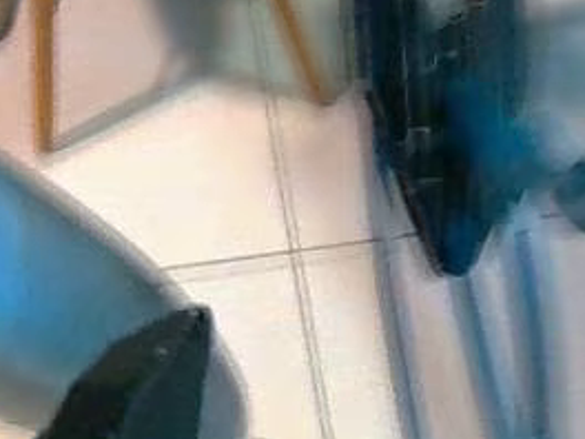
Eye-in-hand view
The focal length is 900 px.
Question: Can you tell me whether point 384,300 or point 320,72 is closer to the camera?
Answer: Point 384,300

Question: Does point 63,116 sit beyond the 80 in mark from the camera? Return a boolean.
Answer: False

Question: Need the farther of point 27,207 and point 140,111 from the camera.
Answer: Point 140,111

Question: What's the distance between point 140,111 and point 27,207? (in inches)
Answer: 29.6 in

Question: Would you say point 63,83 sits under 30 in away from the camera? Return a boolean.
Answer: False

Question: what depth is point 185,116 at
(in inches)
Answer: 41.8 in

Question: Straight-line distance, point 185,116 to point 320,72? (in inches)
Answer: 6.5 in

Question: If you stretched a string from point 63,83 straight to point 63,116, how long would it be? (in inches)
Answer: 2.1 in

